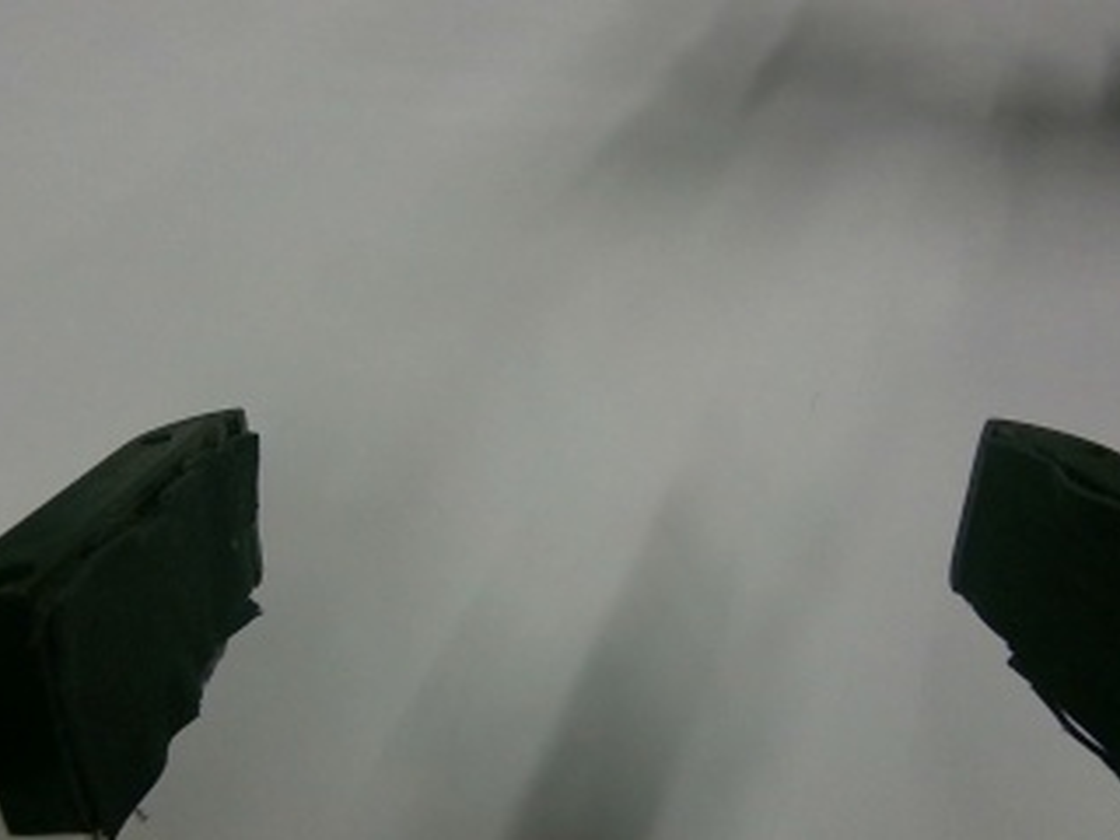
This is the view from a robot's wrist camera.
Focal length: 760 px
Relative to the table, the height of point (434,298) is 0.0 cm.
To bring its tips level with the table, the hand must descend 4.9 cm.
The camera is 14.5 cm above the table.
